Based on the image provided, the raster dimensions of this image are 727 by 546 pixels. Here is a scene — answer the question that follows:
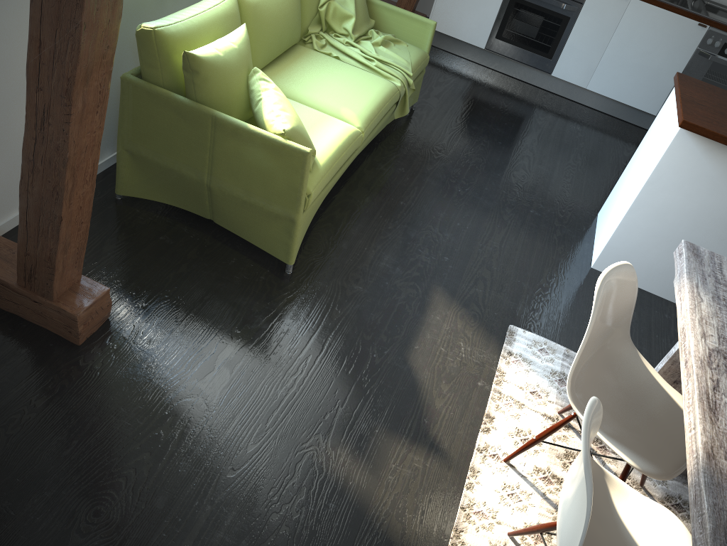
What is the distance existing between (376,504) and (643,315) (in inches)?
74.3

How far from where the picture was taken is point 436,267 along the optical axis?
122 inches

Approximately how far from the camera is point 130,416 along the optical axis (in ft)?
6.81

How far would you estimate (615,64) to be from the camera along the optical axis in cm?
494

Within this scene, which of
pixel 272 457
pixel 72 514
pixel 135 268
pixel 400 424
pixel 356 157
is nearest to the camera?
pixel 72 514

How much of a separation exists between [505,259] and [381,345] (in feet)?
3.35

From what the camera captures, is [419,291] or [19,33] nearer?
[19,33]

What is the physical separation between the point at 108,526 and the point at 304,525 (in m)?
0.57

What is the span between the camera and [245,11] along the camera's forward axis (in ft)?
9.69

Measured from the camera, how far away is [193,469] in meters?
1.99

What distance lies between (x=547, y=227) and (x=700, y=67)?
225 centimetres

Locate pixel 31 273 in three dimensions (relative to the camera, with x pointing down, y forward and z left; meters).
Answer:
(0.00, 2.11, 1.11)

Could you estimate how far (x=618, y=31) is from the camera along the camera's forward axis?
15.8 feet

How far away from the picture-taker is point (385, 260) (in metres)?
3.03

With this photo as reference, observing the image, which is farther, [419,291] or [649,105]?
[649,105]

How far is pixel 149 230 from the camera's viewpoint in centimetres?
277

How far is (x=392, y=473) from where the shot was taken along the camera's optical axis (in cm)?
216

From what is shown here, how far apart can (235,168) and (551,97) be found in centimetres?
348

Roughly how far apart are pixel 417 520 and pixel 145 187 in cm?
184

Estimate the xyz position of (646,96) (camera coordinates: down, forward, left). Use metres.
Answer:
(-1.40, 4.99, -2.24)

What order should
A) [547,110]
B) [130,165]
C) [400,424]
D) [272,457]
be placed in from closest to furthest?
1. [272,457]
2. [400,424]
3. [130,165]
4. [547,110]

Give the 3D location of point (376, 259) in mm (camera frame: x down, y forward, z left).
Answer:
(-63, 3017, -63)

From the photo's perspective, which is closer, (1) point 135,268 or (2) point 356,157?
(1) point 135,268
